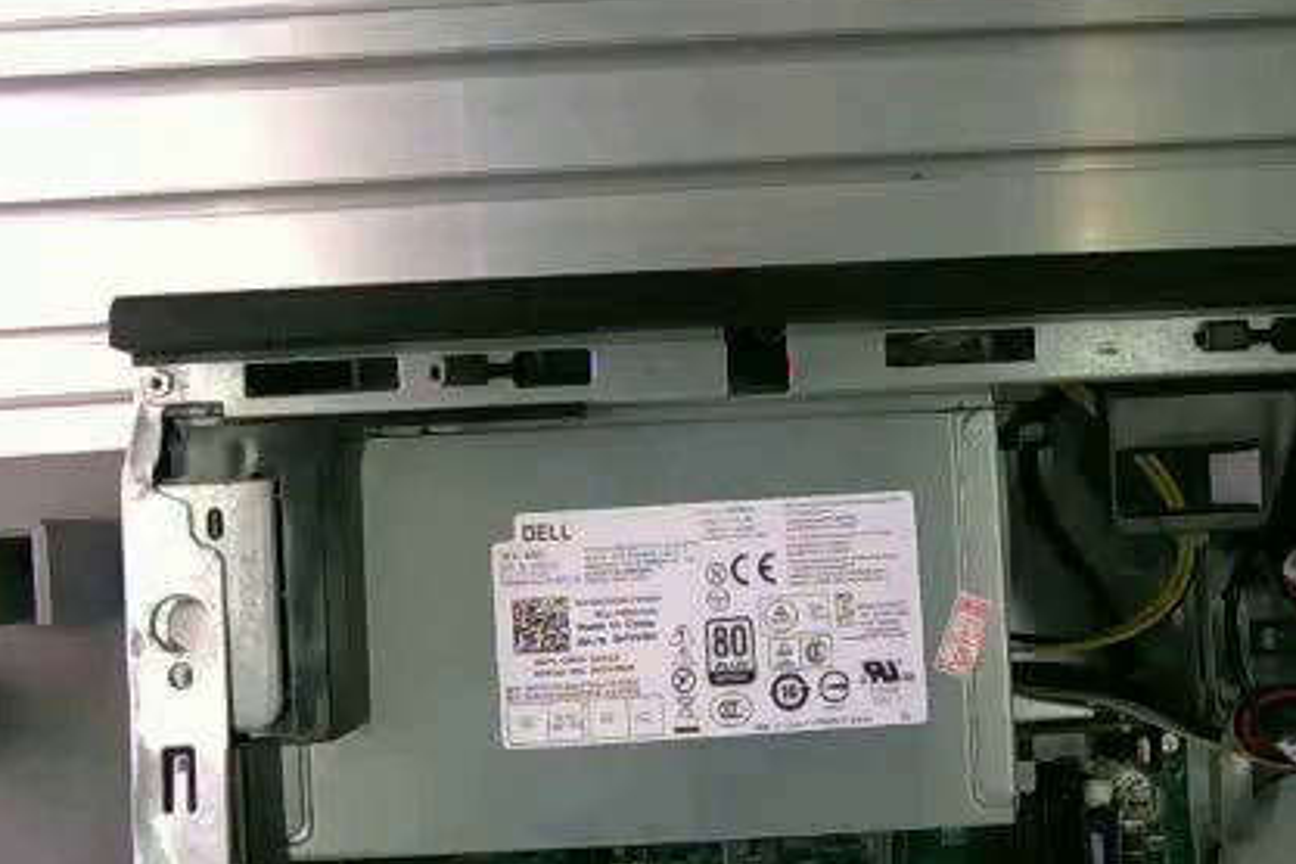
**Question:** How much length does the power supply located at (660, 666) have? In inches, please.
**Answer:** 4.6 in or so.

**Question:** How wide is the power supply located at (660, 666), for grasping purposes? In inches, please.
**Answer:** 3.0 in

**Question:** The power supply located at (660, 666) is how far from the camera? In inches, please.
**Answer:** Roughly 8.8 in from the viewpoint.

